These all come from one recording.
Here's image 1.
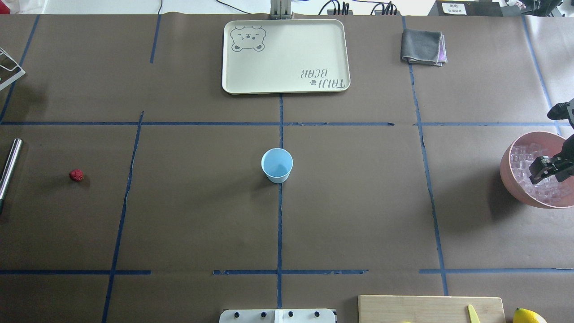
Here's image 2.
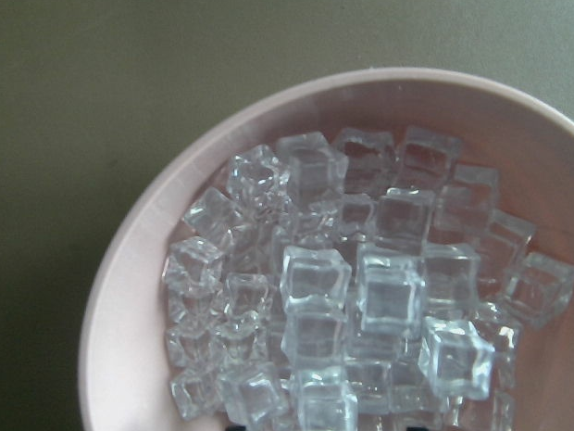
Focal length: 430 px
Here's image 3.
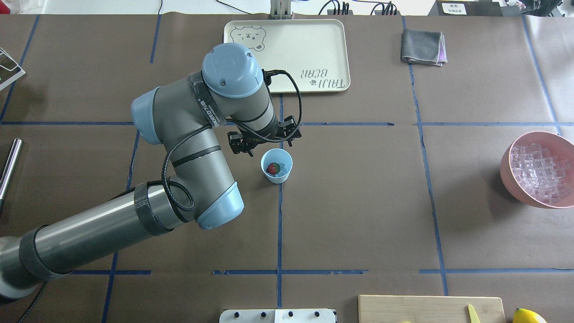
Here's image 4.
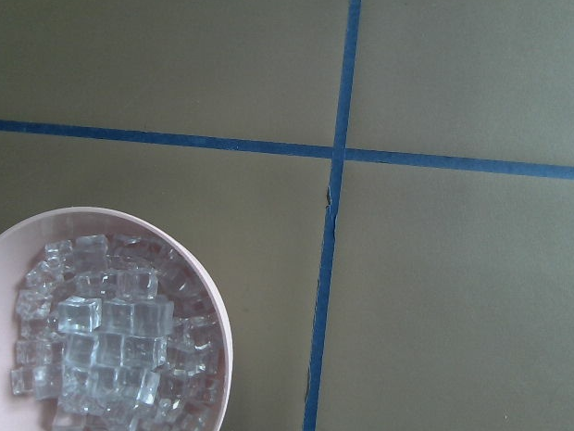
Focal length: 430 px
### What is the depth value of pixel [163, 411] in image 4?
Close to 31.5 centimetres.

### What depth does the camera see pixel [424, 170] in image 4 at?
Estimated at 35.5 centimetres.

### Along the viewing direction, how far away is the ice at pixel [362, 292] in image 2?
That's 17.1 centimetres.

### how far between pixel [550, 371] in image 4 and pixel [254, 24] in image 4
Estimated: 37.9 centimetres.

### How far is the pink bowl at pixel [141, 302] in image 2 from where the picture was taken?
Around 16.9 centimetres.

